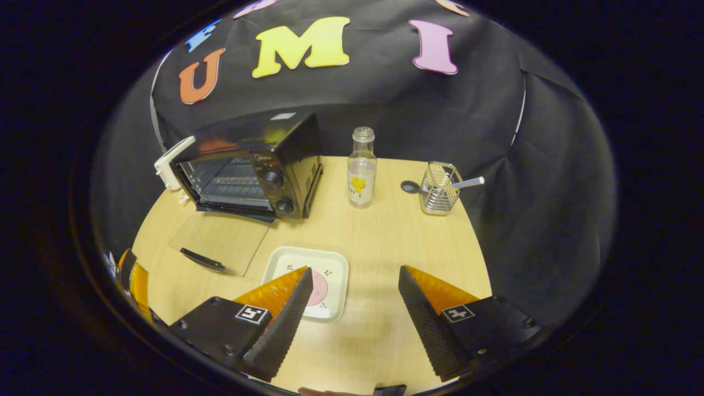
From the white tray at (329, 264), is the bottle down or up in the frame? up
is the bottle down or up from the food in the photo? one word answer up
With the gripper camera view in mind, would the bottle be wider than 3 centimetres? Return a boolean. true
